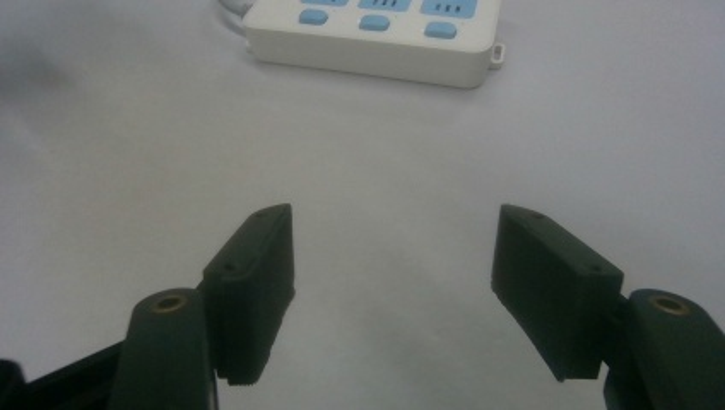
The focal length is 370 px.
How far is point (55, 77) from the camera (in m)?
0.281
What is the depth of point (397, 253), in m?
0.184
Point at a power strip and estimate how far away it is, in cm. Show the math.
Location: (416, 40)
Endpoints: (248, 43), (498, 43)
Size in the image = 498 - 248 = 250 px
Physical size: about 16.5 cm
Depth = focal length * physical size / size in the image = 370 * 16.5 / 250 = 24.4 cm
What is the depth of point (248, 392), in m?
0.156
